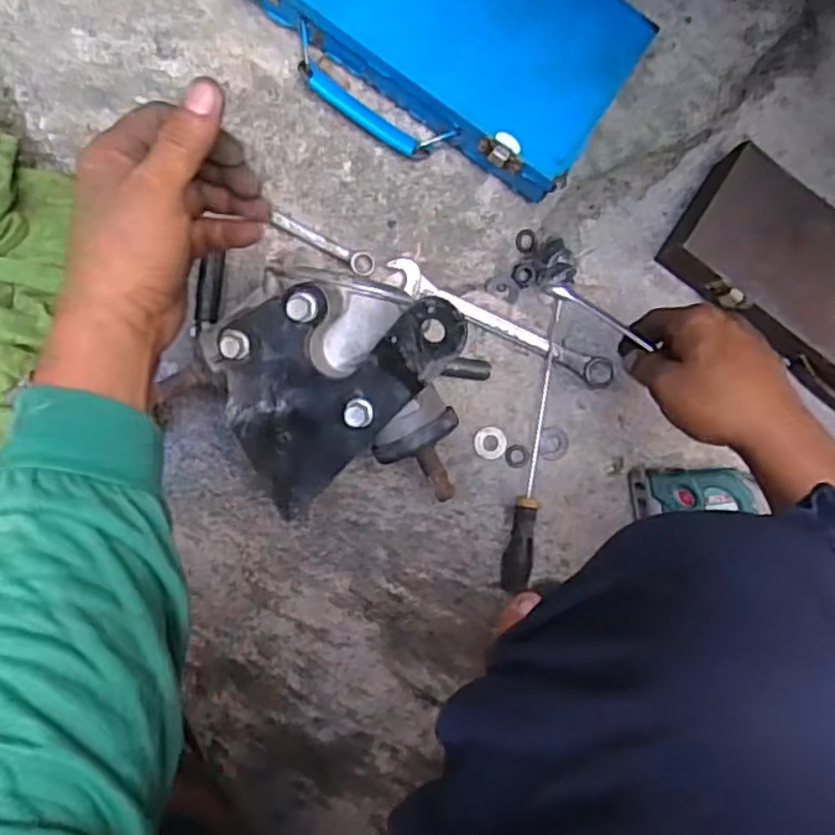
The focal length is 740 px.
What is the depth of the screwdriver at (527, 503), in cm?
59.7
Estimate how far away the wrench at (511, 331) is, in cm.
60.0
